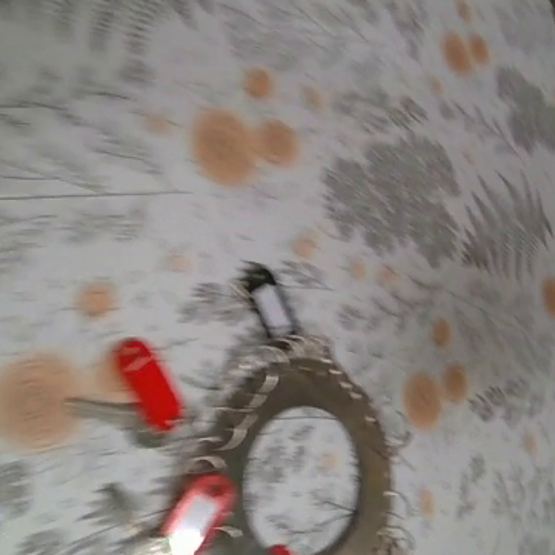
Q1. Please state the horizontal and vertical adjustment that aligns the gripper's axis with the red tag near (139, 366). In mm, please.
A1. left: 67 mm, down: 98 mm

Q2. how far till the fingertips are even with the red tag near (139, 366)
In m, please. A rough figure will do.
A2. 0.17 m

